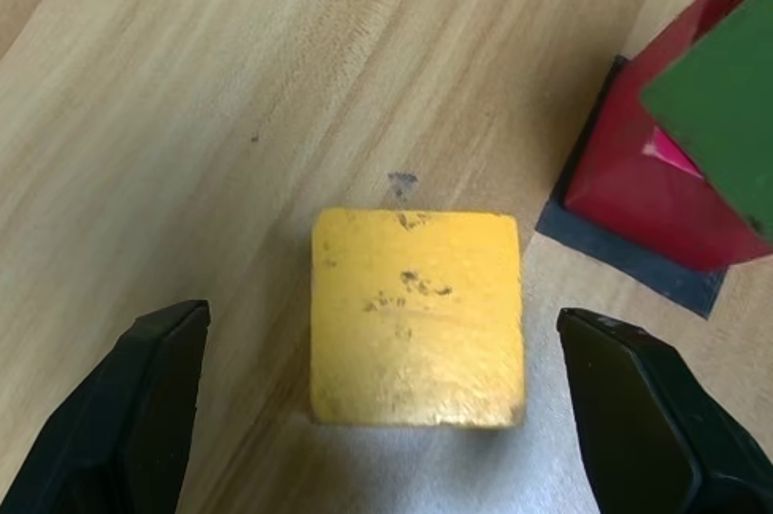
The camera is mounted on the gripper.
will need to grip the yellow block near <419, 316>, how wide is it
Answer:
Best guess: 3.8 centimeters.
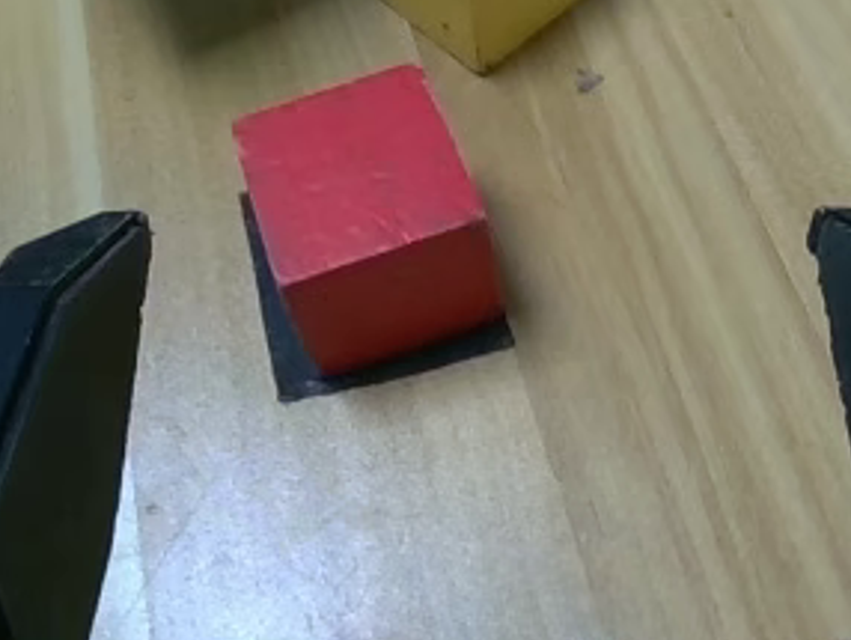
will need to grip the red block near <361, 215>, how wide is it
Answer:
Best guess: 4.0 centimeters.
